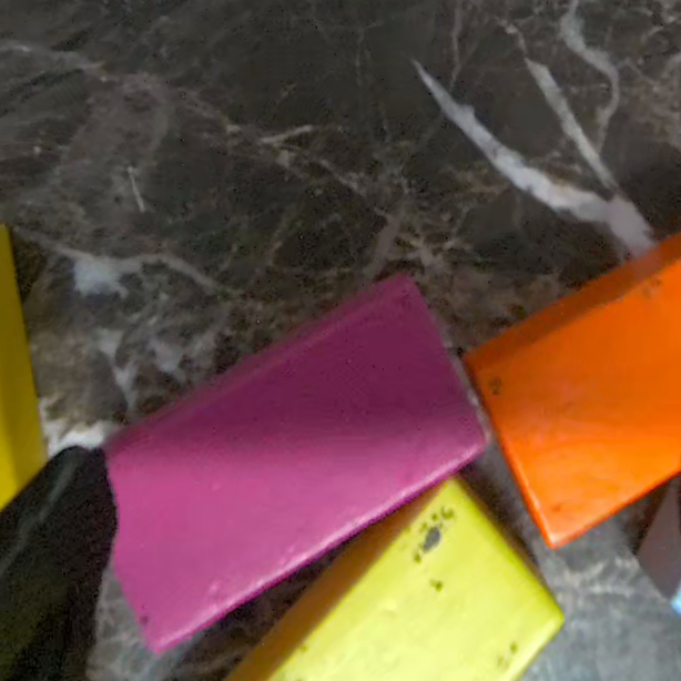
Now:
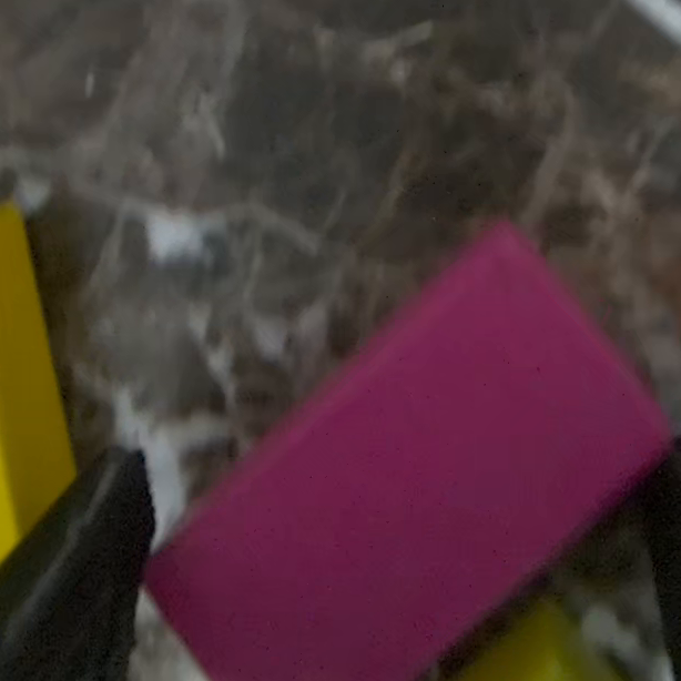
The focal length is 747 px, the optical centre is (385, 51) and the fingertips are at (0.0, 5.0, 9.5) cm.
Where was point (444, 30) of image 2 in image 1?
[320, 130]
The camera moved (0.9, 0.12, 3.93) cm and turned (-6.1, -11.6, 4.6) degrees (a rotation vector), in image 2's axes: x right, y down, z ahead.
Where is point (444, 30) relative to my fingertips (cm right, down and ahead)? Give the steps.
In image 1: (320, 130)
Lens distortion: small
Without the rotation = (320, 130) rotated by (6.1, 11.6, -4.6) degrees = (475, 49)
Parallax in x = 475 - 444 = 31 px
Pixels from centre = 475 - 385 = 90 px
Depth = (focal length × move right - pixels from centre × move ahead) / parallax = (747 × 0.9 - 90 × 3.93) / 31 = (672.3 - 353.7) / 31 = 318.6 / 31 = 10.3 cm
Right of the camera = (x - centre x) × depth / focal length = (444 - 385) × 10.3 / 747 = 0.8 cm
Down from the camera = (y - centre y) × depth / focal length = (30 - 51) × 10.3 / 747 = -0.3 cm
From the fingertips = (right, down, depth) - fingertips = (0.8, -0.3, 10.3) - (0.0, 5.0, 9.5) = (0.8, -5.3, 0.8) cm
Is that point where the fingertips would close? no
